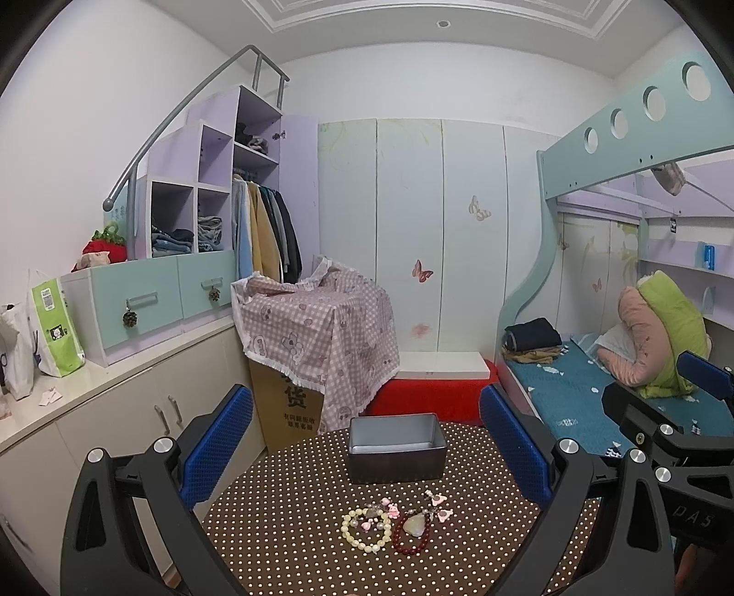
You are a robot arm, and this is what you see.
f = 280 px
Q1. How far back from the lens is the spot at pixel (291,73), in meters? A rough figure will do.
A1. About 1.5 metres.

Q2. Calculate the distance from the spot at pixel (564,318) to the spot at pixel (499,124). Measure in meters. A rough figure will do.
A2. About 1.3 metres.

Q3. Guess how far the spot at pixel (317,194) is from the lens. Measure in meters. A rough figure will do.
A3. About 1.6 metres.

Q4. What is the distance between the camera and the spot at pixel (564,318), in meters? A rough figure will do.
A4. About 1.5 metres.

